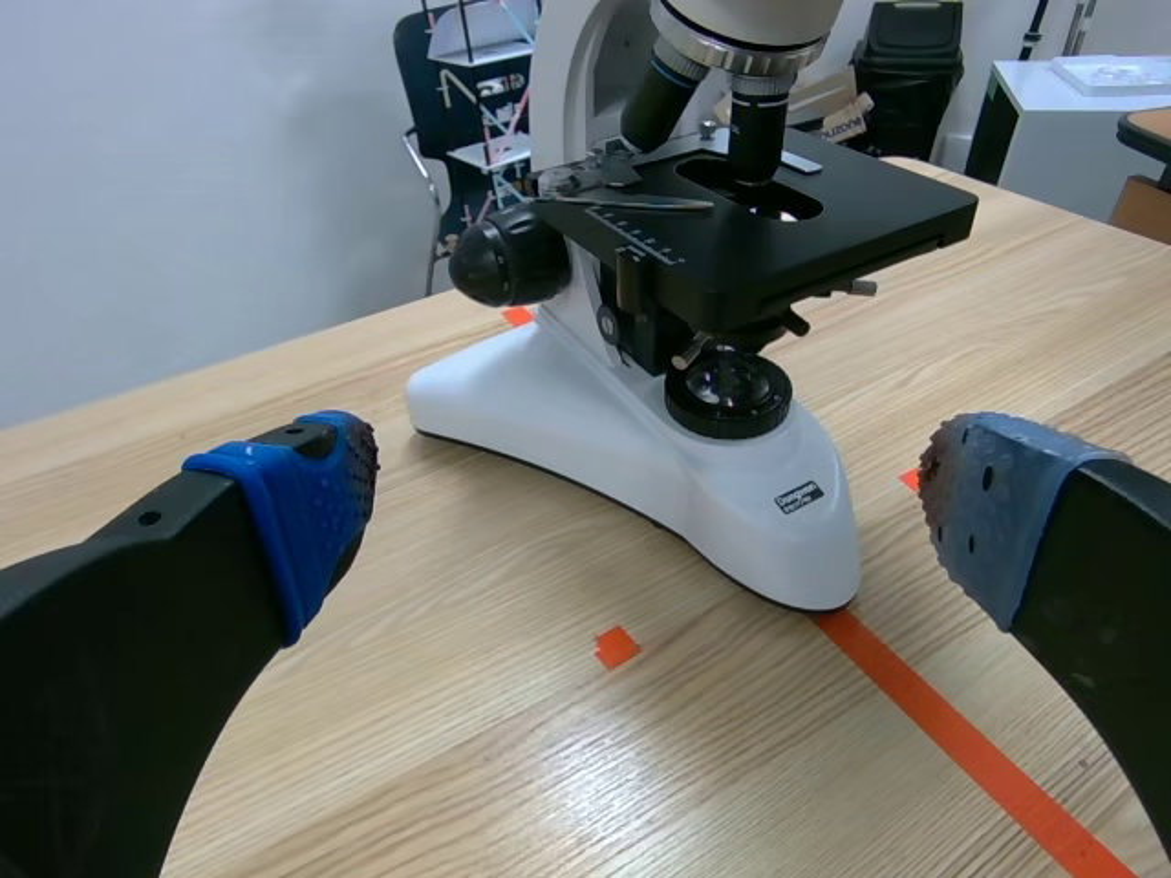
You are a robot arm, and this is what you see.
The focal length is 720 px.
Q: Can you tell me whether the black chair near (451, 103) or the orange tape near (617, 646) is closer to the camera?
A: The nearer one is the orange tape.
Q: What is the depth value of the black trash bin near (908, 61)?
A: Roughly 207.5 centimetres.
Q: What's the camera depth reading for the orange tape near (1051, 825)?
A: Its depth is about 27.7 centimetres.
